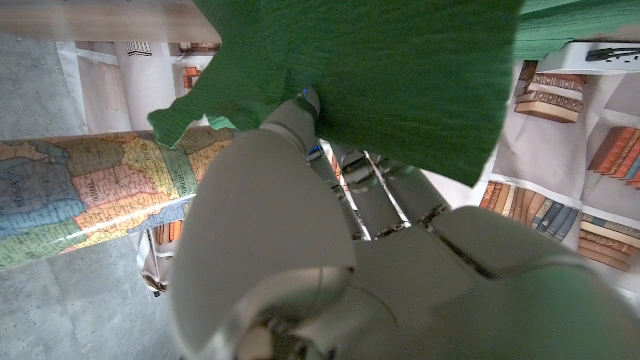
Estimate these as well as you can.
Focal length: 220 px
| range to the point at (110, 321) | 36.3 in |
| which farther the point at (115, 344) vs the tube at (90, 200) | The point at (115, 344) |
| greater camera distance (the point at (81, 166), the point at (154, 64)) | The point at (154, 64) |
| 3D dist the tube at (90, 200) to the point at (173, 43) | 23.4 in |
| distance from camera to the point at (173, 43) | 25.1 in |
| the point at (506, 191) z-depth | 22.8 in |
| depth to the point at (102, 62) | 27.4 in |
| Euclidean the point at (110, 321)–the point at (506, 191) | 58.1 in |
